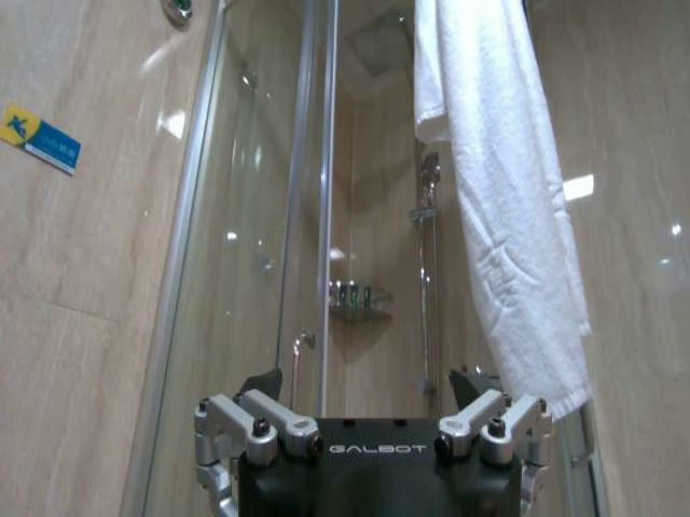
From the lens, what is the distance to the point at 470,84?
663 millimetres

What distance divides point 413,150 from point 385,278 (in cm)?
46.6

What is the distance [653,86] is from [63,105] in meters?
1.707

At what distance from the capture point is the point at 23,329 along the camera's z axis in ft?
2.117

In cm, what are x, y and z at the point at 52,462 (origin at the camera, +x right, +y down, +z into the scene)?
(-55.4, 28.1, 65.6)

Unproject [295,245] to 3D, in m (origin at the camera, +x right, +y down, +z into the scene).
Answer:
(-0.102, -0.027, 0.698)

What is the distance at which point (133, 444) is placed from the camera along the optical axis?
0.771 m

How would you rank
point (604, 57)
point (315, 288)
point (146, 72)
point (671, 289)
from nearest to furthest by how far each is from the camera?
point (315, 288), point (146, 72), point (671, 289), point (604, 57)

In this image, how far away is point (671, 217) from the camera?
106.7cm

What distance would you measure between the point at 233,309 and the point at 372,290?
0.898 metres

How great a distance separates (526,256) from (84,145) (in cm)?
90.4

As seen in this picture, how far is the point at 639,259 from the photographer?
3.559ft

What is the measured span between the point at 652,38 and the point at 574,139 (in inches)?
13.54

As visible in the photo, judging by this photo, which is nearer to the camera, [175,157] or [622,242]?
[175,157]

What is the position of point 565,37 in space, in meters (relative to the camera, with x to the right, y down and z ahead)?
(0.864, -0.673, 1.383)

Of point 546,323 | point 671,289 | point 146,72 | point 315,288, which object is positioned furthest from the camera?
point 671,289

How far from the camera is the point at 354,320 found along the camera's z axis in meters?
1.585

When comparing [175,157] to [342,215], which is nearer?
[175,157]

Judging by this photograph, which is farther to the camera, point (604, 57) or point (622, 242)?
point (604, 57)

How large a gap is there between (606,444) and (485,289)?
2.615 feet

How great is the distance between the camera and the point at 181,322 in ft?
2.768

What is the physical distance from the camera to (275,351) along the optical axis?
2.124 feet

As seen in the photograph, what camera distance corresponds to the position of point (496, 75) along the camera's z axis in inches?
25.26
